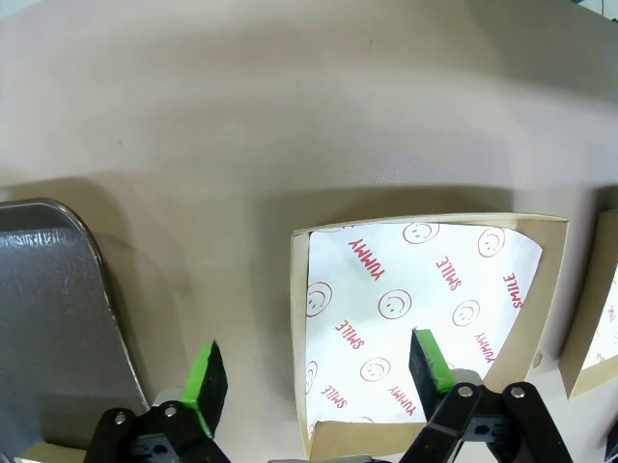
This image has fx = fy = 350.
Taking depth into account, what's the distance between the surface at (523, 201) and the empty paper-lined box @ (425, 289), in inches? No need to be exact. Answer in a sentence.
distance from the surface at (523, 201) to the empty paper-lined box @ (425, 289) is roughly 3 inches
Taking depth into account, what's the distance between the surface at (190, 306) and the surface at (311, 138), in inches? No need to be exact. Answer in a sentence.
distance from the surface at (190, 306) to the surface at (311, 138) is roughly 4 inches
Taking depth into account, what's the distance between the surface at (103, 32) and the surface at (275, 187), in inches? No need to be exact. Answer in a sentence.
distance from the surface at (103, 32) to the surface at (275, 187) is roughly 4 inches
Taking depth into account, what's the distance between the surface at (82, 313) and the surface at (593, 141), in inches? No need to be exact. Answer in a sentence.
distance from the surface at (82, 313) to the surface at (593, 141) is roughly 12 inches
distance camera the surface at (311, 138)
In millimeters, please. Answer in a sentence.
Along the camera's viewing axis, the surface at (311, 138) is 147 millimeters out.
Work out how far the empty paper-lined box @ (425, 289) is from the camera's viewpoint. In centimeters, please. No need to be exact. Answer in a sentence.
The empty paper-lined box @ (425, 289) appears at a camera distance of 17 centimeters.
